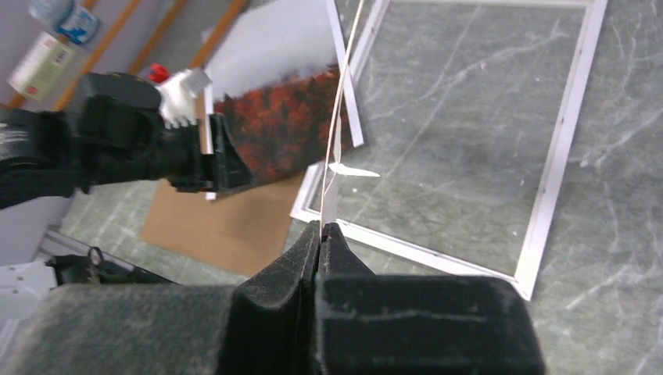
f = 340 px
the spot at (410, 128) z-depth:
515 millimetres
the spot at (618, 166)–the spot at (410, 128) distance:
263 millimetres
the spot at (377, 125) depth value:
535 millimetres
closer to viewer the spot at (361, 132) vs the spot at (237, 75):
The spot at (361, 132)
